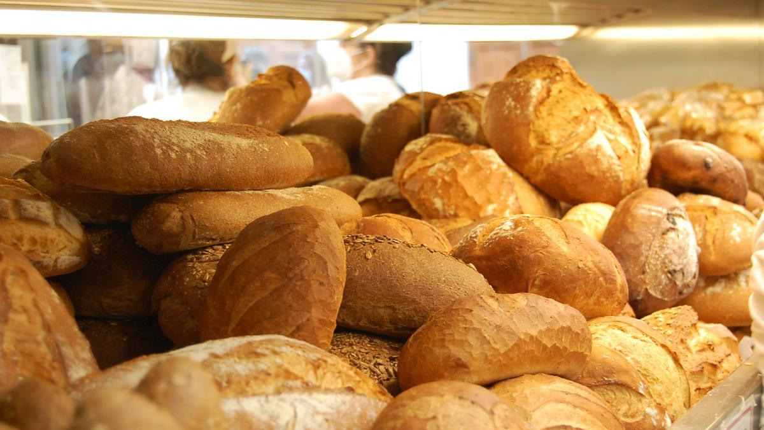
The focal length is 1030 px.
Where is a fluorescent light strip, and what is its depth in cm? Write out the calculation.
Location: (469, 33)
Edges: (363, 37), (577, 30)
Size in the image = √((577 - 363)² + (37 - 30)²) = 214 px
Actual size ≈ 40.3 cm
Distance = focal length × actual size / size in the image = 1030 × 40.3 / 214 = 194.0 cm
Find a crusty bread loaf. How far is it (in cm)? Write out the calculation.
Location: (173, 158)
Edges: (42, 155), (311, 160)
Size in the image = √((311 - 42)² + (160 - 155)²) = 269 px
Actual size ≈ 31.8 cm
Distance = focal length × actual size / size in the image = 1030 × 31.8 / 269 = 121.8 cm
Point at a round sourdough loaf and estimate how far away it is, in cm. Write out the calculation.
Location: (496, 341)
Edges: (401, 353), (587, 330)
Size in the image = √((587 - 401)² + (353 - 330)²) = 187 px
Actual size ≈ 20.8 cm
Distance = focal length × actual size / size in the image = 1030 × 20.8 / 187 = 114.6 cm
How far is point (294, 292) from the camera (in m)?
1.103
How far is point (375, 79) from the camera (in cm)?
186.9
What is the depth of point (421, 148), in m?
1.706
